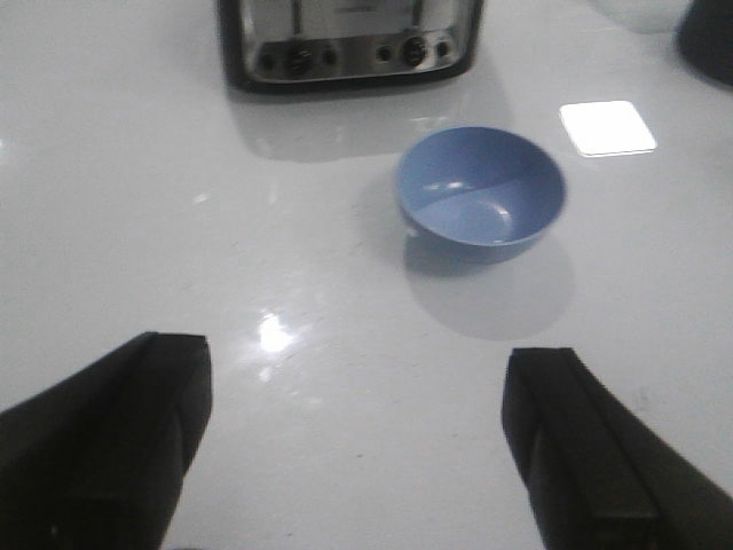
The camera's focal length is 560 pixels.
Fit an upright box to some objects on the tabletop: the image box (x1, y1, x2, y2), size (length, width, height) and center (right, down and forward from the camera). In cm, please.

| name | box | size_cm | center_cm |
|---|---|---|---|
| blue bowl | [396, 127, 566, 261] | [13.5, 12.7, 5.8] | [9.1, -5.7, 45.9] |

